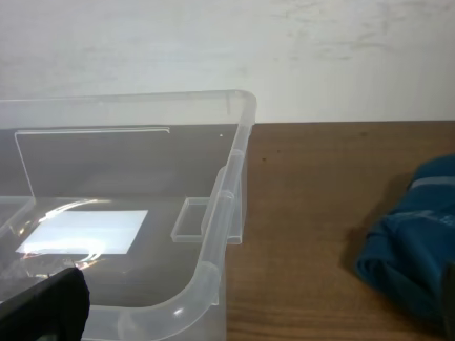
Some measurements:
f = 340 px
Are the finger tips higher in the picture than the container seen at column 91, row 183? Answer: No.
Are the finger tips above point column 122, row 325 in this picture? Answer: Yes.
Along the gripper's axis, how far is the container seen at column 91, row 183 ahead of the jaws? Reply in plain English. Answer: Something like 0.293 m.
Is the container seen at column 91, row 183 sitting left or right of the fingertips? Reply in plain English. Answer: Left, as far as I can tell.
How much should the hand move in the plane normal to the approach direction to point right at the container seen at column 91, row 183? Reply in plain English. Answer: The gripper should go 0.194 m to the left and 0.125 m down.
